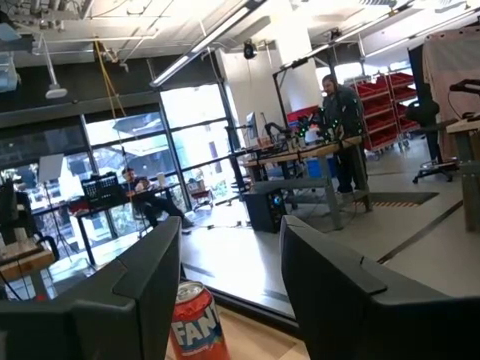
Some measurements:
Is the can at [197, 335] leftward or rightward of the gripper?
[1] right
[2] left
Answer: [2]
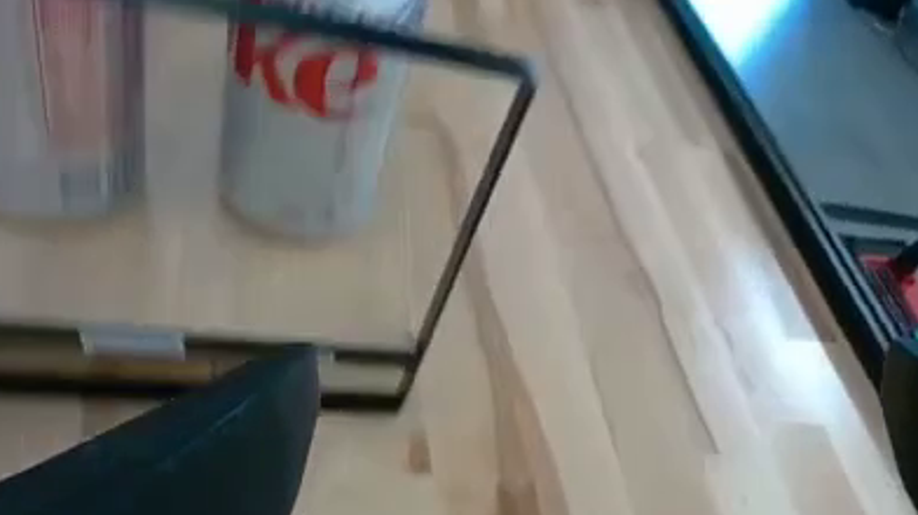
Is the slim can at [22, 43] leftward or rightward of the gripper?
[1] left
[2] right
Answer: [1]
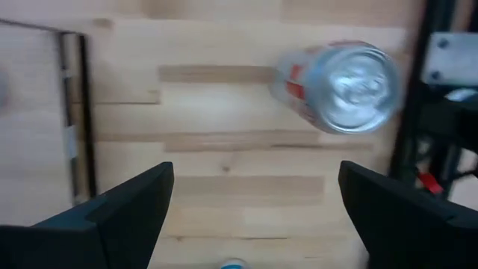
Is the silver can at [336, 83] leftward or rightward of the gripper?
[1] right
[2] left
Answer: [1]
